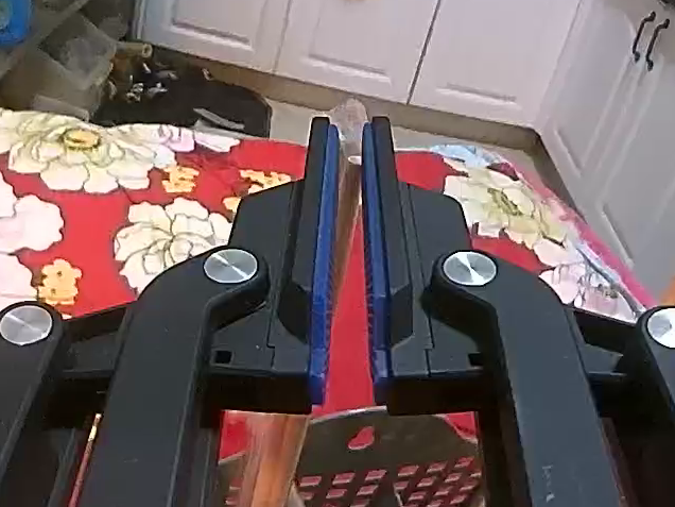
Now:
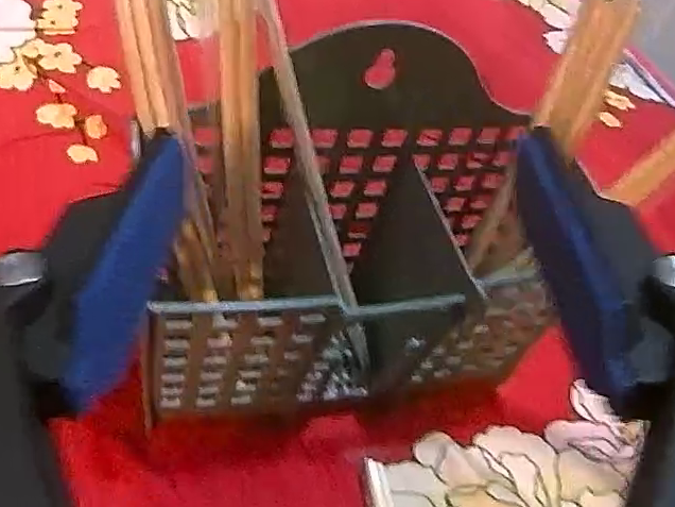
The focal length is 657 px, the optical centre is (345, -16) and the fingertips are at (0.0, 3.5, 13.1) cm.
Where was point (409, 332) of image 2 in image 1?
out of view
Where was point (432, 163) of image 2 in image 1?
[409, 487]
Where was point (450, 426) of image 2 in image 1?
out of view
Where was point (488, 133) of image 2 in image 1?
[462, 462]
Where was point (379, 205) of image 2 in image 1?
out of view
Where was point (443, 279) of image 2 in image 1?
out of view
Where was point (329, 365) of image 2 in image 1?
out of view
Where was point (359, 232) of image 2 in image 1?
out of view
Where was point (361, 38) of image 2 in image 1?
[345, 421]
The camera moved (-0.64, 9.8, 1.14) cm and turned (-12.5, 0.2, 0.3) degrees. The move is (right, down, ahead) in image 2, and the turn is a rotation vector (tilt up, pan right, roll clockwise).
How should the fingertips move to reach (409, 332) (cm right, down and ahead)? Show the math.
Same point in image 1: out of view, so can't triangulate
Depth ≈ 22.1 cm
Right of the camera ≈ 2.4 cm
Down from the camera ≈ 13.0 cm
From the fingertips = (right, down, depth) - fingertips = (2.4, 13.0, 22.1) - (0.0, 3.5, 13.1) = (2.4, 9.5, 9.0) cm
Between the fingers? no
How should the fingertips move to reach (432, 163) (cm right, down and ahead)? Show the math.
Same point in image 1: (409, 487)
Lens distortion: too large to triangulate
Depth ≈ 27.0 cm
Right of the camera ≈ 3.7 cm
Down from the camera ≈ 7.6 cm
From the fingertips = (right, down, depth) - fingertips = (3.7, 7.6, 27.0) - (0.0, 3.5, 13.1) = (3.7, 4.1, 13.9) cm
Between the fingers? no
